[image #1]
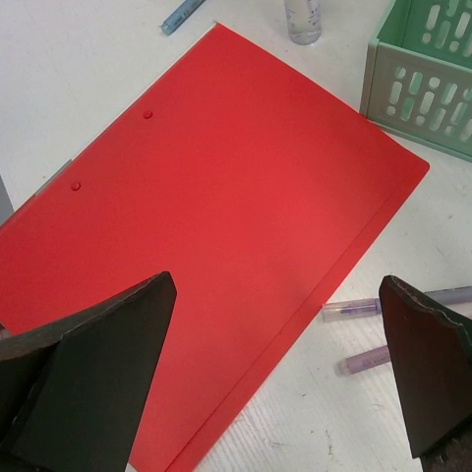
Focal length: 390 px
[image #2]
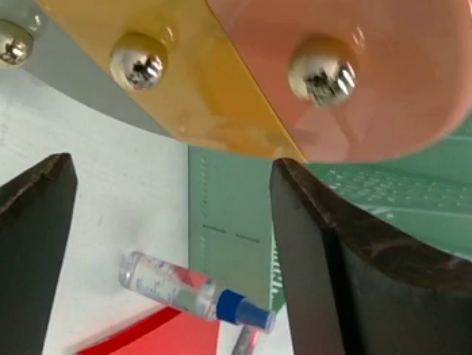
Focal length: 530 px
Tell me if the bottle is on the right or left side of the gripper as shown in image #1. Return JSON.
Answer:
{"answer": "right"}
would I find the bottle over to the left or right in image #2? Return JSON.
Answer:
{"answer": "left"}
